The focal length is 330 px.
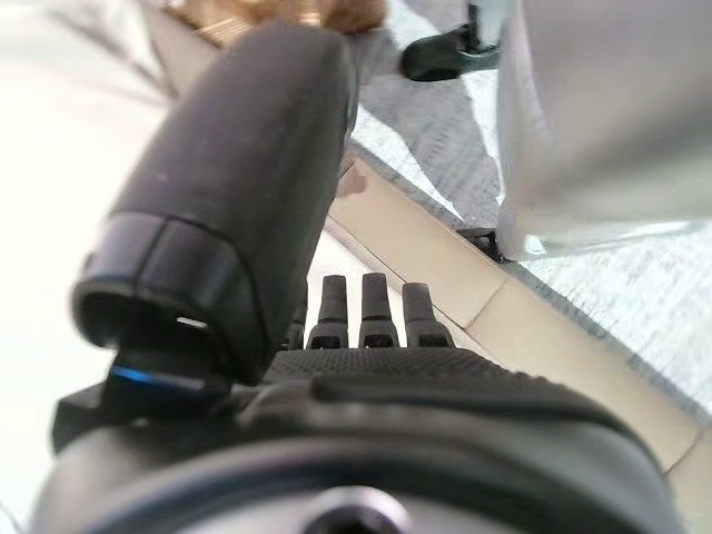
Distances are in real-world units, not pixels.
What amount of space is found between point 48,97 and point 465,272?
0.47 metres

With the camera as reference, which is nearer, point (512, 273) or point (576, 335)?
point (576, 335)

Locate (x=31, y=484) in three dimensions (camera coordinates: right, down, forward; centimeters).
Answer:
(-22.1, 16.4, 24.7)

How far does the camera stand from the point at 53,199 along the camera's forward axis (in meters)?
0.28

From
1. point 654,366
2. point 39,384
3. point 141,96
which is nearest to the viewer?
point 39,384

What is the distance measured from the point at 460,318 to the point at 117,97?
44.6 centimetres

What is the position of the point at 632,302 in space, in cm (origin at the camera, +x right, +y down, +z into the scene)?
(46.9, 5.8, 52.0)

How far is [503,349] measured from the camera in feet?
1.27

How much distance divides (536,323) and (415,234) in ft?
0.56

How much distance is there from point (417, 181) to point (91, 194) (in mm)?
492

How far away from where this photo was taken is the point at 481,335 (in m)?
0.39

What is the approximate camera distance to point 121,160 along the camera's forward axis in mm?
298

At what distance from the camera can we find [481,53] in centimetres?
53.7

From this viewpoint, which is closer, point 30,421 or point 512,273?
point 30,421

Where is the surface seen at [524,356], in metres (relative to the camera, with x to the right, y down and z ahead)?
(0.219, 0.103, 0.380)

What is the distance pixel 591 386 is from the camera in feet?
1.19

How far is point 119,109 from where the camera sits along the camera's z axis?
1.106ft

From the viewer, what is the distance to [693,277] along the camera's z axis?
1.623 ft

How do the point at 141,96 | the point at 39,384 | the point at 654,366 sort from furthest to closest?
the point at 654,366, the point at 141,96, the point at 39,384

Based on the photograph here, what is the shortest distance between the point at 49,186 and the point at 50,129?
6.3 centimetres

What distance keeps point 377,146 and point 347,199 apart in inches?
9.46

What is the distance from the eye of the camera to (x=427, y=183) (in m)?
0.60
